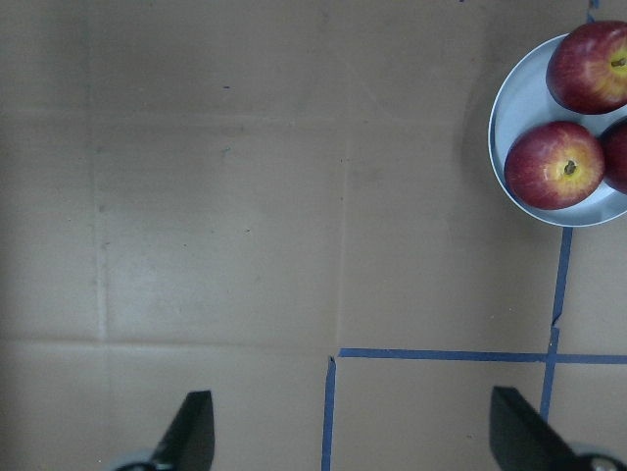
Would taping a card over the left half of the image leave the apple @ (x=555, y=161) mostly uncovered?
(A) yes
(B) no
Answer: (A)
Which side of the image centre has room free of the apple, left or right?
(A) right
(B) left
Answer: (B)
